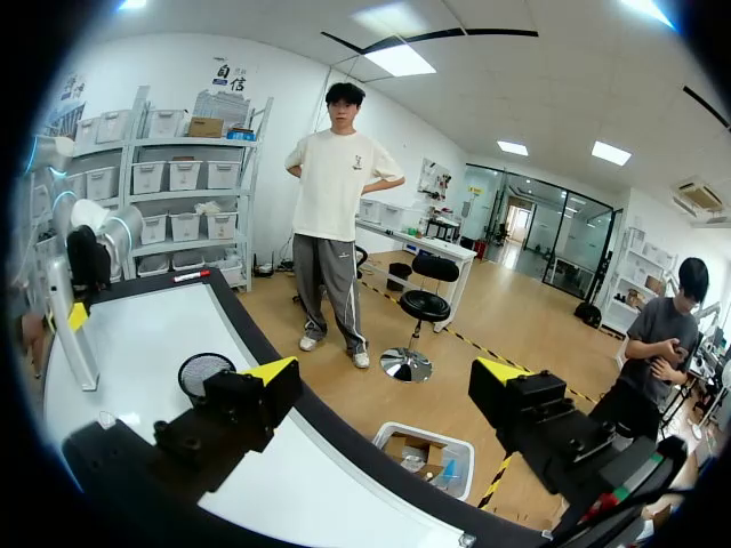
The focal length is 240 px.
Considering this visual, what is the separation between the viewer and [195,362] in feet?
0.823

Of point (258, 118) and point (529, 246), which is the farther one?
point (529, 246)

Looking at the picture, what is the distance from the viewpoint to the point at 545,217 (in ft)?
15.716

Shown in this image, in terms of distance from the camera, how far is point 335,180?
3.924ft

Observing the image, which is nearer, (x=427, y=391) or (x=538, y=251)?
(x=427, y=391)

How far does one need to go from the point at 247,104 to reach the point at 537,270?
6.333 m

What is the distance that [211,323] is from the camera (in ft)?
1.514

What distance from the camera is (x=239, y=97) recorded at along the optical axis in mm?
1391

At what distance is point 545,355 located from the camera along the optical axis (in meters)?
1.966

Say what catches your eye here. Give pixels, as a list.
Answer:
- mesh cup (205,371)
- probe (70,343)
- whiteboard (136,343)

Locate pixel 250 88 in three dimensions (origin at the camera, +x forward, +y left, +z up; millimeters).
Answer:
(1640, 1339, 1926)

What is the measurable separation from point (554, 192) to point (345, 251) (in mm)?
5804

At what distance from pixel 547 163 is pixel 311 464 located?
19.568ft

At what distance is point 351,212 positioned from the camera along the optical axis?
50.67 inches

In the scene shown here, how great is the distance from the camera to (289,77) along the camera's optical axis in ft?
6.127

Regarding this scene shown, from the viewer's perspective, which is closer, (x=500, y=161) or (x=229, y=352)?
(x=229, y=352)

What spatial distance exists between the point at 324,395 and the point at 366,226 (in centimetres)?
167.8

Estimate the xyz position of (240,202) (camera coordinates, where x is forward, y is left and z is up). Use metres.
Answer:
(2.053, 1.412, 0.731)
